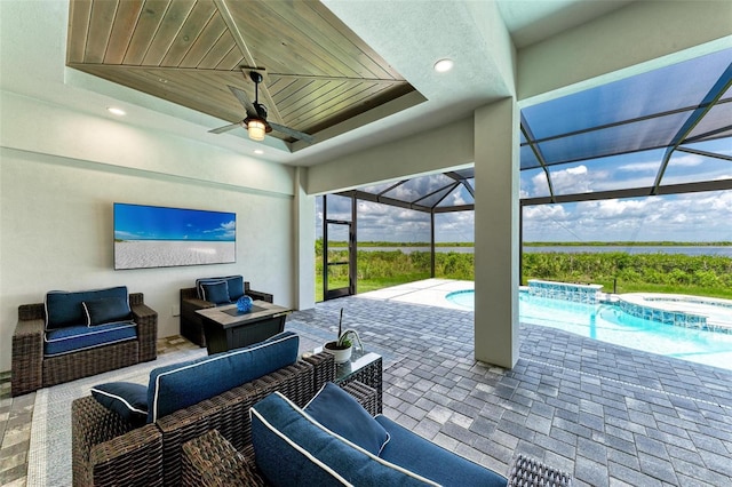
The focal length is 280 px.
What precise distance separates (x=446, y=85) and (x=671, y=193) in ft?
20.5

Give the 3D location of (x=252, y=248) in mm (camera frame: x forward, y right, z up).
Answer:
(5391, -2207, -100)

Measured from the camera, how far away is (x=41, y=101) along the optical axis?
10.5 feet

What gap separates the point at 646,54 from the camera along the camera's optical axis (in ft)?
7.73

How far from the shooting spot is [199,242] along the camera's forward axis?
4.62 meters

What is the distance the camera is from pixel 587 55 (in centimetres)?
263

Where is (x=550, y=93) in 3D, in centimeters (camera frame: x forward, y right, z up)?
(291, 193, 157)

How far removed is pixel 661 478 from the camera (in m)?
1.73

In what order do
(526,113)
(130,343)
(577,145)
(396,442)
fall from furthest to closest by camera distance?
(577,145)
(526,113)
(130,343)
(396,442)

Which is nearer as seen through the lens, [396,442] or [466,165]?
[396,442]

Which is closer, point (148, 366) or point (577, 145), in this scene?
point (148, 366)

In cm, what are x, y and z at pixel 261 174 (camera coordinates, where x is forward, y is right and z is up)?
(537, -202, 134)

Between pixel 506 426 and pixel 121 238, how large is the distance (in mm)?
4999

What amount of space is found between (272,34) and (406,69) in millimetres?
1234

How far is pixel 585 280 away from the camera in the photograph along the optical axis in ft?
24.4

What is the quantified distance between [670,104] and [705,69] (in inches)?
32.8

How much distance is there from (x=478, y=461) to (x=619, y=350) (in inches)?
124

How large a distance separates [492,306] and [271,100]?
375cm

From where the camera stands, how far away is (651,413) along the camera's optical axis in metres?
2.36

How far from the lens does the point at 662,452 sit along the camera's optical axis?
6.37ft

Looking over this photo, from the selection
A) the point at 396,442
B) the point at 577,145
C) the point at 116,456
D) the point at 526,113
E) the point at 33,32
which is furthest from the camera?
the point at 577,145

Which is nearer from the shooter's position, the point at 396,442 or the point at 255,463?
the point at 255,463

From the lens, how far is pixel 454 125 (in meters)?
3.78
